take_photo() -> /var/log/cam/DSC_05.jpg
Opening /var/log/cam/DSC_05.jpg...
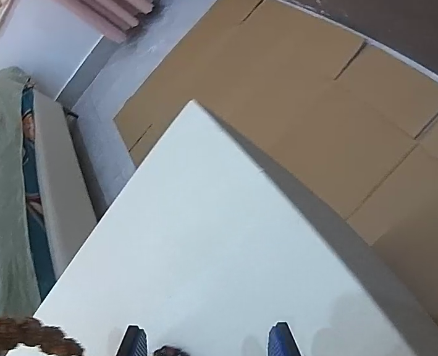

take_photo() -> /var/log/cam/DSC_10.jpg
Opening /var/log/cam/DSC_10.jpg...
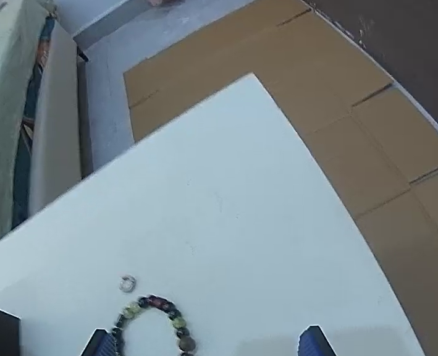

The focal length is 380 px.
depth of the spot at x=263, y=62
1072 millimetres

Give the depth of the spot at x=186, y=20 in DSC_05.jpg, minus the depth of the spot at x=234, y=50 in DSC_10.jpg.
208 millimetres

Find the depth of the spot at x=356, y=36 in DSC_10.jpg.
932 millimetres

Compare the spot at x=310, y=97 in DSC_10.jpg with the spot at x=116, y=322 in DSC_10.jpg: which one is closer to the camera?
the spot at x=116, y=322 in DSC_10.jpg

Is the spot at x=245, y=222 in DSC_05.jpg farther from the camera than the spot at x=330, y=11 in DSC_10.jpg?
no

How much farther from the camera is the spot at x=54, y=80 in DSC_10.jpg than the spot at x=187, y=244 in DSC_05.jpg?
863 millimetres

